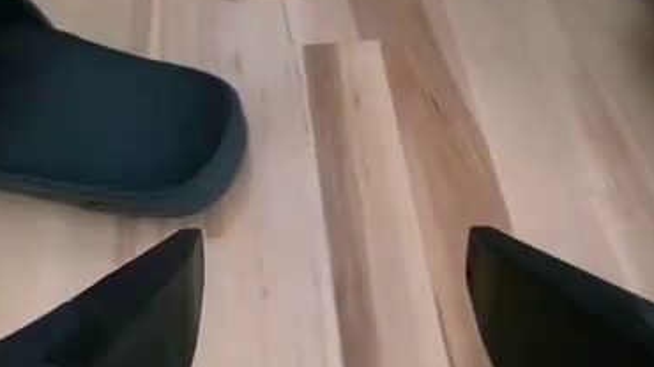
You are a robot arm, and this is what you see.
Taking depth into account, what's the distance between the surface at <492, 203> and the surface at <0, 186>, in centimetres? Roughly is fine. 23
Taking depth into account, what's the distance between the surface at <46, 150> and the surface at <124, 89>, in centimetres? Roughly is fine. 5
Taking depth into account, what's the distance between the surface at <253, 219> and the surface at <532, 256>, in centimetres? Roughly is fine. 19
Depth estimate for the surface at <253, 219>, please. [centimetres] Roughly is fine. 27
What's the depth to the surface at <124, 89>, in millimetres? 273
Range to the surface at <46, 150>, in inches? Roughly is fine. 10
